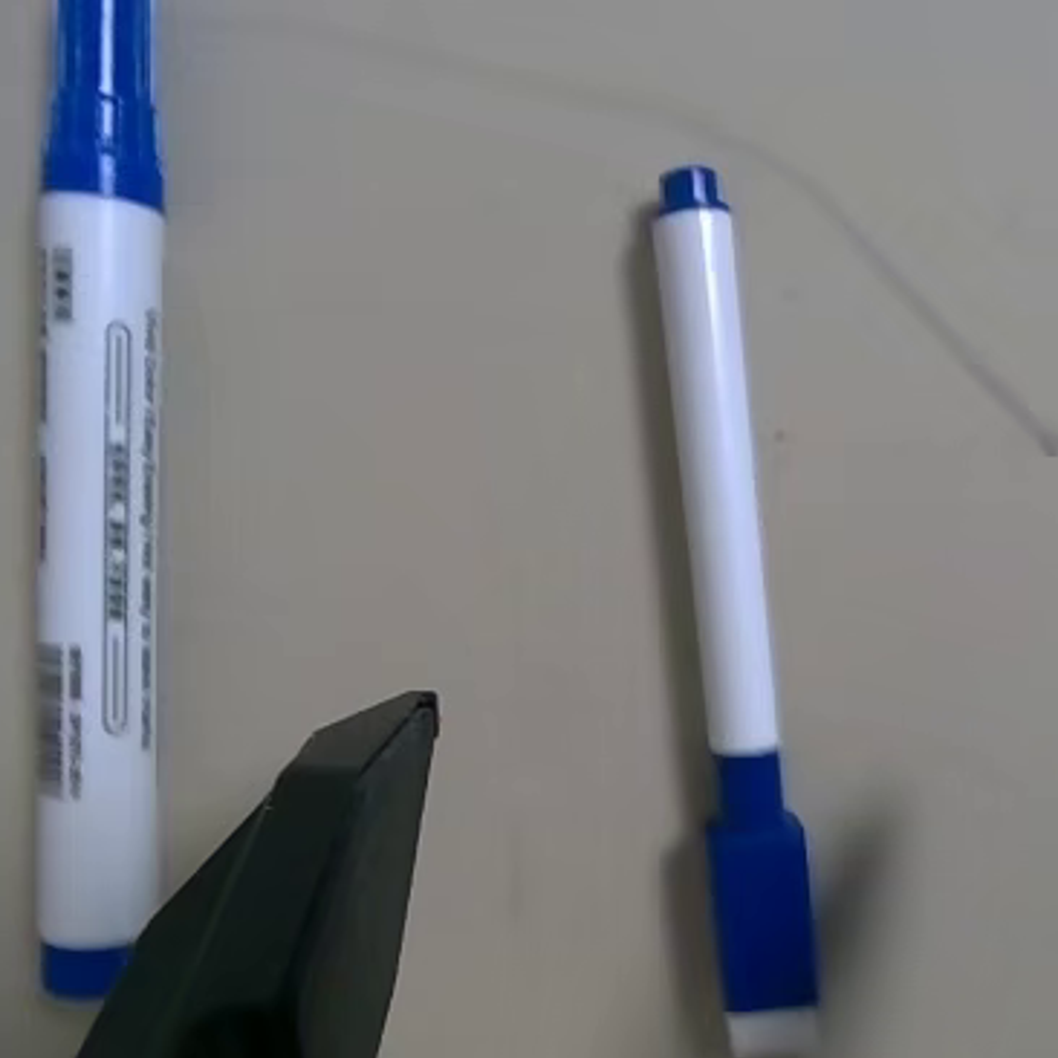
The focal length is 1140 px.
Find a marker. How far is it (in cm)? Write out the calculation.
Location: (758, 845)
Edge pixels: (695, 167), (775, 1054)
Size in the image = √((775 - 695)² + (1054 - 167)²) = 891 px
Real size ≈ 11.6 cm
Distance = focal length · real size / size in the image = 1140 · 11.6 / 891 = 14.8 cm
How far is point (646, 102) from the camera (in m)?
0.142
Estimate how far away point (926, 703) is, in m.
0.155
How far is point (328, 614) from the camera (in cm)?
15.1
